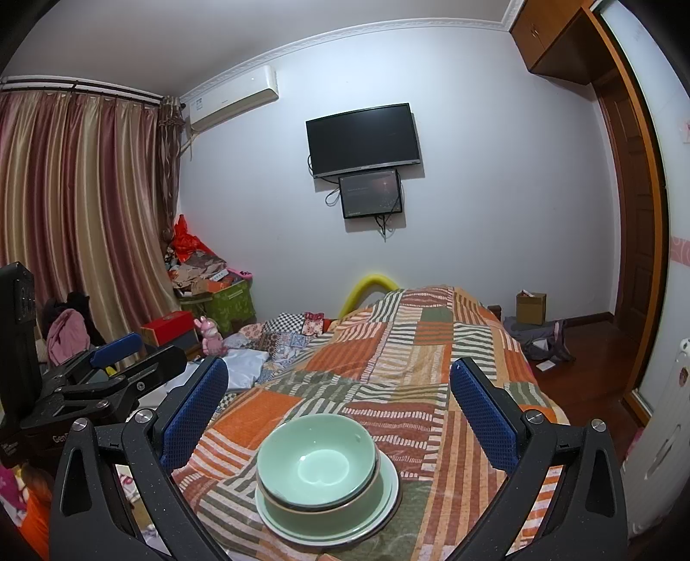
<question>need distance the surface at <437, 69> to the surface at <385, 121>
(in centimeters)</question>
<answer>64 cm</answer>
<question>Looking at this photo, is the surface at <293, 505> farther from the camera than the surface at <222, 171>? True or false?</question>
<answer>false</answer>
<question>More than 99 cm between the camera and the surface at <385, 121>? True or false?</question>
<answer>true</answer>
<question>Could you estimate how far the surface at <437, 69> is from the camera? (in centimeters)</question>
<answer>134 cm</answer>
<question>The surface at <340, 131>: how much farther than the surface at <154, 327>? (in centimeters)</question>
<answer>53 cm</answer>
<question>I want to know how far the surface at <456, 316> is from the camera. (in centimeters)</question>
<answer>82 cm</answer>
